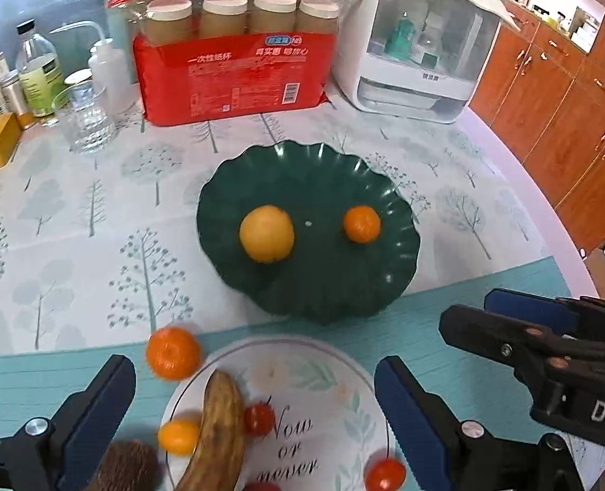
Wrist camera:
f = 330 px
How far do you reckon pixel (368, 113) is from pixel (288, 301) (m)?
Approximately 0.400 m.
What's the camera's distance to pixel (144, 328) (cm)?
Approximately 27.1 cm.
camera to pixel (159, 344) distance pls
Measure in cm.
Approximately 23.2 cm.
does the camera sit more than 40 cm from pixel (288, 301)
Nope.
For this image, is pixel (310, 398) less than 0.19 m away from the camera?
Nope.
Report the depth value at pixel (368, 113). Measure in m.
Approximately 0.543 m.
